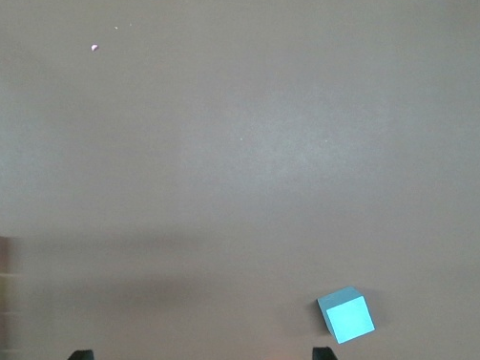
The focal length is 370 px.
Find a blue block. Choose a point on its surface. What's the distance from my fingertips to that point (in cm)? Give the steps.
Where the fingertips would meet: at (205, 352), depth ≈ 16.4 cm
Blue block: at (344, 309), depth ≈ 56.9 cm
Forward = object depth - fingertip depth = 56.9 - 16.4 = 40.5 cm
Right of the fingertips ≈ 18.9 cm
Down from the fingertips ≈ 8.2 cm
Straight-line distance = √(forward² + right² + down²) = √(40.5² + 18.9² + 8.2²) = 45.4 cm
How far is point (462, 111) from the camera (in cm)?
59.3
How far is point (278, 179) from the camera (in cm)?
59.9
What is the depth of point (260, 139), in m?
0.593
